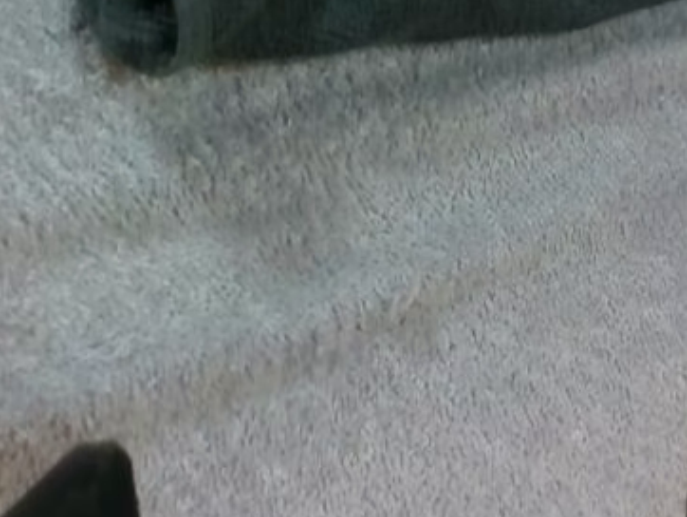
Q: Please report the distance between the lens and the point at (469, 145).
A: Somewhere near 13.0 inches.
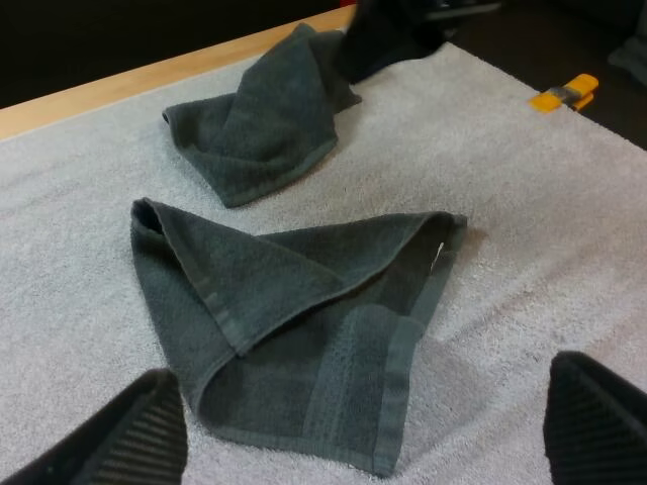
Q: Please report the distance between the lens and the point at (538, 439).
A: Somewhere near 16.3 inches.
